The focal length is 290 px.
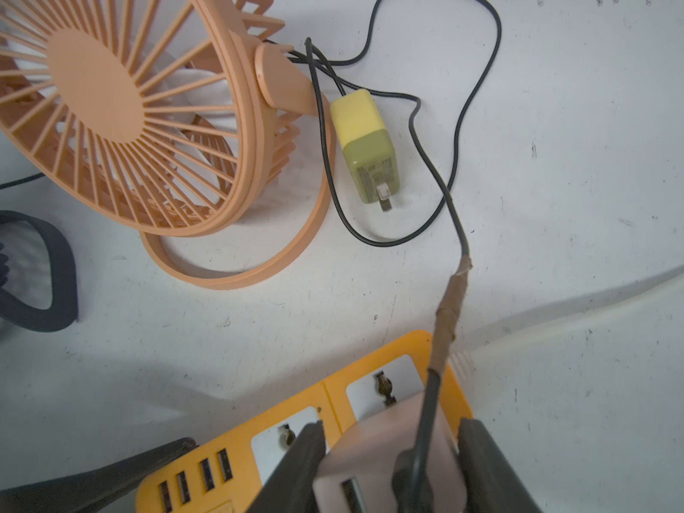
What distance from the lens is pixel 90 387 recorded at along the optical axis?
19.3 centimetres

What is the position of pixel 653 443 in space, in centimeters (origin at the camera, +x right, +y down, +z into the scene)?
(15.1, 8.5, 12.5)

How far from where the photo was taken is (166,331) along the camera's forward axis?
0.19 m

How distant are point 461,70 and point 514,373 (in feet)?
0.63

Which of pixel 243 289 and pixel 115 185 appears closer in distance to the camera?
pixel 115 185

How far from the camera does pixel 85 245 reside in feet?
0.73

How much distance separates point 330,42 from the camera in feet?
0.77

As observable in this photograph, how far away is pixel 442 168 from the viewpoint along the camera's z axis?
18.5cm

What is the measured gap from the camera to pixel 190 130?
0.13 m

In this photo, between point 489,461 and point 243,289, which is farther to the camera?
point 243,289

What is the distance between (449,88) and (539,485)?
0.23 m

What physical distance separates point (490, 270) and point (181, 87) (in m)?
0.17

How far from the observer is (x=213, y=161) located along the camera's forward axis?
14.6 centimetres

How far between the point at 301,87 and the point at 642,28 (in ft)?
0.80

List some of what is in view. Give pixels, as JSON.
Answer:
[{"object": "black cable", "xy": [448, 194]}]

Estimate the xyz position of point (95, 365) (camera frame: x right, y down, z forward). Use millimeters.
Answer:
(-158, 66, 197)

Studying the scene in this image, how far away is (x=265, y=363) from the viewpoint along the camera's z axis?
0.17m

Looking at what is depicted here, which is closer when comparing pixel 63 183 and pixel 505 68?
pixel 63 183
